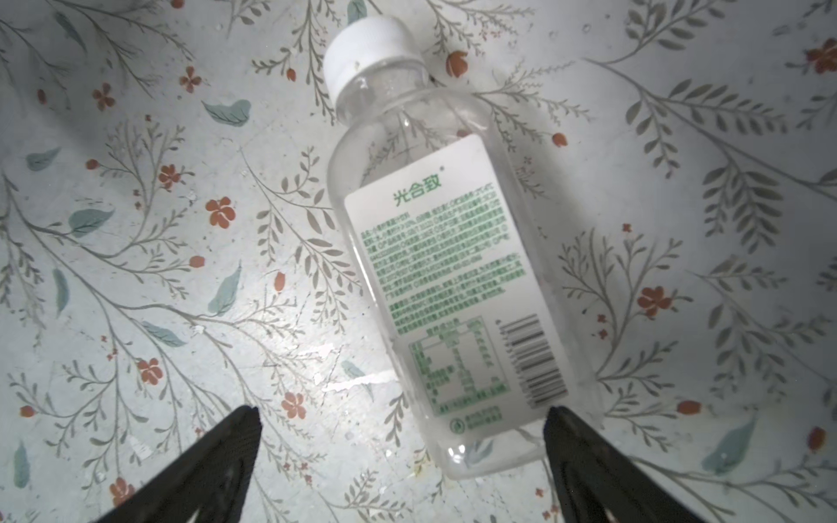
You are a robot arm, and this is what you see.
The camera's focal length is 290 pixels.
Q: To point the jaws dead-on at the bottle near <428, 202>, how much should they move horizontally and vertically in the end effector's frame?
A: 7 millimeters right, 58 millimeters up
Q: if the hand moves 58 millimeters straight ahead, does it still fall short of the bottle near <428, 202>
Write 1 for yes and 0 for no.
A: 0
